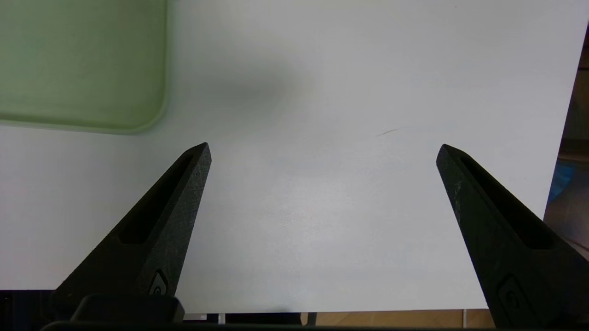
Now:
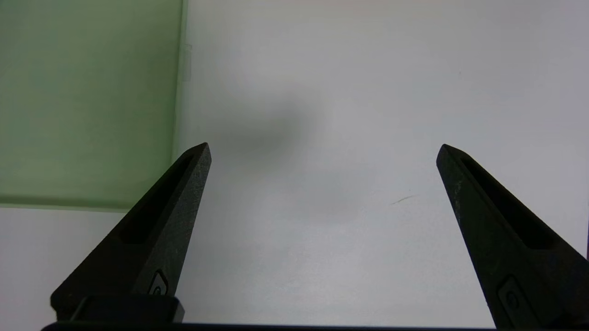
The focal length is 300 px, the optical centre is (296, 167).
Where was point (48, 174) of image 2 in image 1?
[42, 94]
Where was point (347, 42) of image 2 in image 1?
out of view
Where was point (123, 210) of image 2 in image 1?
[121, 134]
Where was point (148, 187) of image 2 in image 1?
[143, 110]
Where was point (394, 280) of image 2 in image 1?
[374, 206]
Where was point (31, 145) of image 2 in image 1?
[20, 62]
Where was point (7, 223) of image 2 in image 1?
[6, 140]
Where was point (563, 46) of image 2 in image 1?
out of view
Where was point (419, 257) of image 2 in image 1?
[400, 186]
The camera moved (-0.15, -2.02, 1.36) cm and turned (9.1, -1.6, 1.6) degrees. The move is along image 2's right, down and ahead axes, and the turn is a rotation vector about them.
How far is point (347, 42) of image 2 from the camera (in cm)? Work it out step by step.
In image 1: out of view, so can't triangulate
Depth by eye ≈ 26.9 cm
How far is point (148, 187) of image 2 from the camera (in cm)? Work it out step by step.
In image 1: (143, 110)
Lens distortion: small
Corrected for the turn = (143, 110) rotated by (-9.1, 1.6, -1.6) degrees = (155, 163)
Parallax in y = 163 − 187 = -24 px
Pixels from centre = 163 − 167 = -4 px
Depth = (focal length × move down − pixels from centre × move ahead) ÷ parallax = (300 × (-2.02) − (-4) × 1.36) ÷ (-24) = (-606 − (-5.44)) ÷ (-24) = -600.56 ÷ (-24) = 25.0 cm
